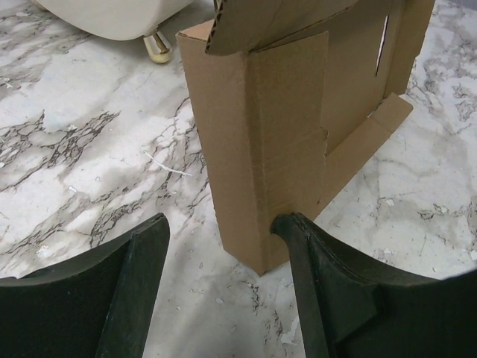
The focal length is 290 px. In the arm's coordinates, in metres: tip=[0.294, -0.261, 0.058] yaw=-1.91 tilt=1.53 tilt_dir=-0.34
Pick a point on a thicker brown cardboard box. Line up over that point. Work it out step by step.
Thicker brown cardboard box: at (295, 81)
Spot straight below the gripper: (222, 243)
Offset right in the picture: about 0.020 m
Offset up in the picture: about 0.023 m
Picture right, in the arm's axes = (cos(yaw), sin(yaw)) = (cos(-1.91), sin(-1.91)) = (-0.333, -0.943)
Picture up, in the arm's axes = (-sin(yaw), cos(yaw)) = (0.943, -0.333)
Move = offset right * picture right + offset up * picture up = 0.020 * (-0.333, -0.943) + 0.023 * (0.943, -0.333) = (0.015, -0.027) m
Goal = tip + move = (0.294, -0.261) + (0.015, -0.027) = (0.309, -0.288) m
Length of the move = sqrt(0.015^2 + (-0.027)^2) = 0.031 m
Lined up before the move (within 0.02 m)? 0.031 >= 0.02, so no
